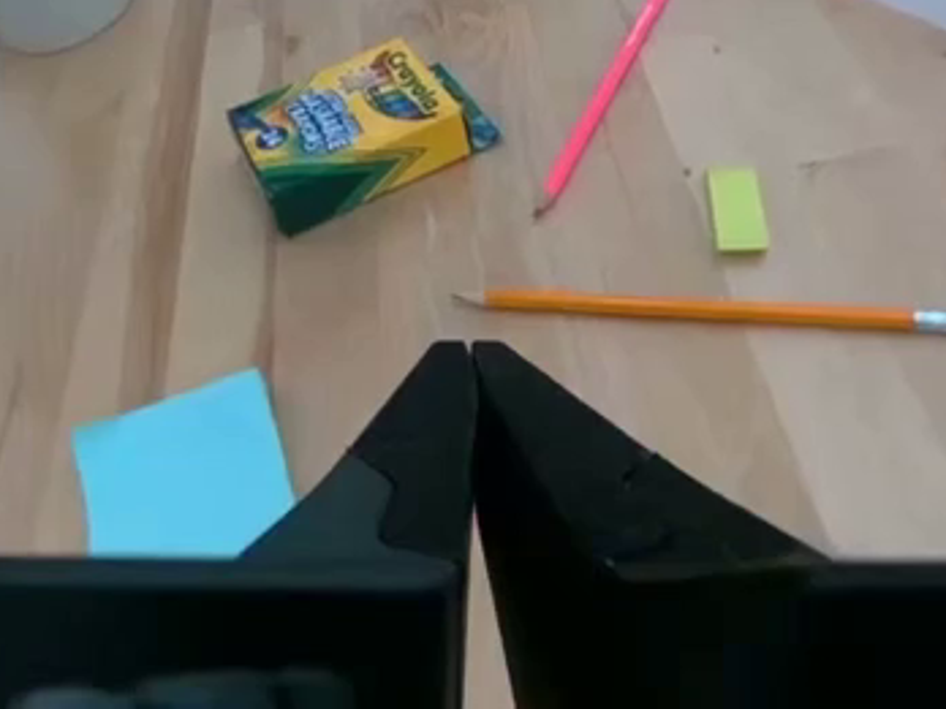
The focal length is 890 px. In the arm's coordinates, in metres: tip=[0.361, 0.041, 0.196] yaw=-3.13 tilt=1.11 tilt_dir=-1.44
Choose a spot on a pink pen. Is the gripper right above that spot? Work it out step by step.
Pink pen: at (604, 99)
Spot straight below the gripper: below the image
Offset right in the image: about 0.053 m
Offset up in the image: about 0.272 m
Image right, in the arm's axes = (cos(yaw), sin(yaw)) = (cos(-3.13), sin(-3.13)) = (-1.000, -0.012)
Image up, in the arm's axes = (-sin(yaw), cos(yaw)) = (0.012, -1.000)
Move = offset right * image right + offset up * image up = 0.053 * (-1.000, -0.012) + 0.272 * (0.012, -1.000) = (-0.050, -0.273) m
New position = tip + move = (0.361, 0.041) + (-0.050, -0.273) = (0.311, -0.232) m
Distance to move = sqrt((-0.050)^2 + (-0.273)^2) = 0.278 m
Lined up (within 0.02 m)? 0.278 >= 0.02, so no
